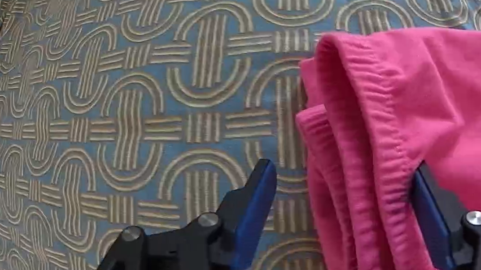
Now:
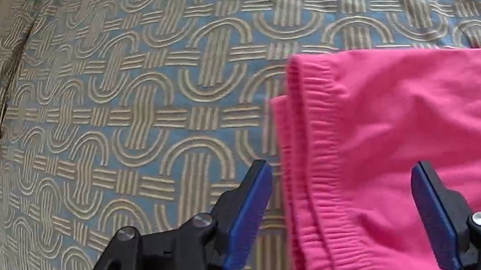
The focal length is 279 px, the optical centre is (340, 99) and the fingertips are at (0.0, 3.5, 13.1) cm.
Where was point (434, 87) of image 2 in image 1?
[476, 75]
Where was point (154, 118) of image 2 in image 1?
[143, 130]
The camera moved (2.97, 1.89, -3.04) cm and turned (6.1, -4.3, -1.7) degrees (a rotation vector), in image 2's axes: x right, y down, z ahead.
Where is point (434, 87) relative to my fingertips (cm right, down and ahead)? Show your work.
Same point in image 1: (476, 75)
Lens distortion: too large to triangulate
Depth by eye ~ 18.7 cm
Right of the camera ~ 6.5 cm
Down from the camera ~ -0.8 cm
From the fingertips = (right, down, depth) - fingertips = (6.5, -0.8, 18.7) - (0.0, 3.5, 13.1) = (6.5, -4.3, 5.6) cm
Between the fingers? no
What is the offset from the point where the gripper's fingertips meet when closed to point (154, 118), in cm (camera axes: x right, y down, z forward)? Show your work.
Same point in image 1: (143, 130)
Lens distortion: large, but it has little effect on this depth
Without the rotation = (143, 130) rotated by (-6.1, 4.3, 1.7) degrees = (169, 153)
Parallax in y = 153 - 118 = 35 px
Pixels from centre = 153 - 99 = 54 px
Depth = (focal length * move down - pixels from centre * move ahead) / parallax = (279 * 1.89 - 54 * (-3.04)) / 35 = (527.31 - (-164.16)) / 35 = 691.47 / 35 = 19.8 cm
Right of the camera ~ -15.9 cm
Down from the camera ~ 1.6 cm
From the fingertips = (right, down, depth) - fingertips = (-15.9, 1.6, 19.8) - (0.0, 3.5, 13.1) = (-15.9, -1.9, 6.7) cm
Between the fingers? no
